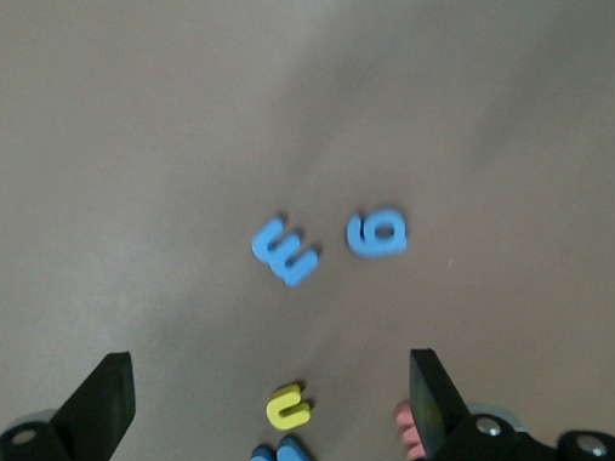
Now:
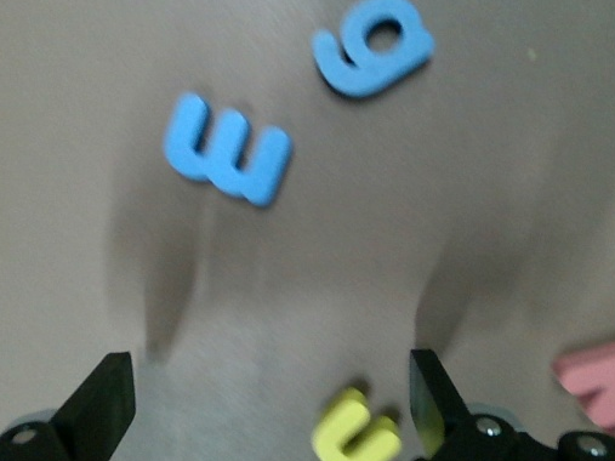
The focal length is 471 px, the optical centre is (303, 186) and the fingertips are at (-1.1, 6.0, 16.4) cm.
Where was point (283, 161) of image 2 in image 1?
[310, 270]
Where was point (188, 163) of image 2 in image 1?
[262, 253]
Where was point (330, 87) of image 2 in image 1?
[348, 246]
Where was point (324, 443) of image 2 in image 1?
[271, 408]
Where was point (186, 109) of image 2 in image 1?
[271, 228]
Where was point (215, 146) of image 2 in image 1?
[279, 250]
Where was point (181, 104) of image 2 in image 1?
[270, 224]
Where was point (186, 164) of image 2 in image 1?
[260, 253]
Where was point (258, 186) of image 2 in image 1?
[293, 277]
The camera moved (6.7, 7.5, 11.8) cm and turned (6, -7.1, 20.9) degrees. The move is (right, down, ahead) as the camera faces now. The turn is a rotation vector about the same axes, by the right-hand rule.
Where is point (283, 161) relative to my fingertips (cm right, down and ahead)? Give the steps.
In image 1: (310, 270)
Lens distortion: small
Corrected for the turn = (310, 270) rotated by (-6, 7.1, -20.9) degrees = (408, 303)
Shift in y = 303 - 161 = 142 px
Pixels from centre = 303 - 186 = 117 px
Depth = (focal length × move down - pixels from centre × move ahead) / shift = (471 × 7.5 - 117 × 11.8) / 142 = (3532.5 - 1380.6) / 142 = 2151.9 / 142 = 15.2 cm
Right of the camera = (x - centre x) × depth / focal length = (283 - 303) × 15.2 / 471 = -0.6 cm
Down from the camera = (y - centre y) × depth / focal length = (161 - 186) × 15.2 / 471 = -0.8 cm
From the fingertips = (right, down, depth) - fingertips = (-0.6, -0.8, 15.2) - (-1.1, 6.0, 16.4) = (0.5, -6.8, -1.2) cm
Between the fingers? no
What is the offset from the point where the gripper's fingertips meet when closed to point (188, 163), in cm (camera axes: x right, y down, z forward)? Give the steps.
In image 1: (262, 253)
Lens distortion: small
Corrected for the turn = (262, 253) rotated by (-6, 7.1, -20.9) degrees = (355, 303)
Shift in x = 355 - 188 = 167 px
Pixels from centre = 355 - 303 = 52 px
Depth = (focal length × move right - pixels from centre × move ahead) / shift = (471 × 6.7 - 52 × 11.8) / 167 = (3155.7 - 613.6) / 167 = 2542.1 / 167 = 15.2 cm
Right of the camera = (x - centre x) × depth / focal length = (188 - 303) × 15.2 / 471 = -3.7 cm
Down from the camera = (y - centre y) × depth / focal length = (163 - 186) × 15.2 / 471 = -0.7 cm
From the fingertips = (right, down, depth) - fingertips = (-3.7, -0.7, 15.2) - (-1.1, 6.0, 16.4) = (-2.6, -6.7, -1.2) cm
Between the fingers? no
